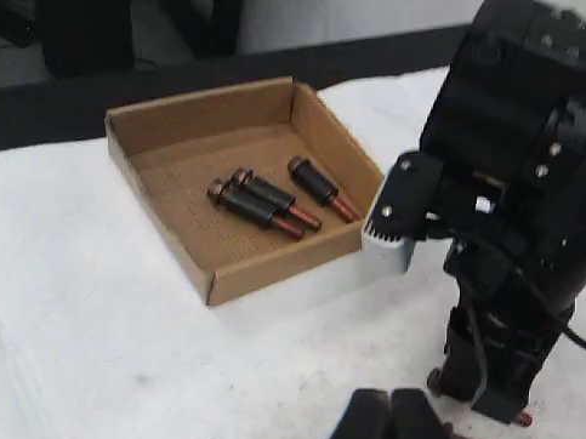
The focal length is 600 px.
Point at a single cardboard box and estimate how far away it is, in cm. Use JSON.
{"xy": [279, 273], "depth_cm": 40.6}
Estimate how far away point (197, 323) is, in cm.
38.0
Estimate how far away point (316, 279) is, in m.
0.428
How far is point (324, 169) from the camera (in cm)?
49.5
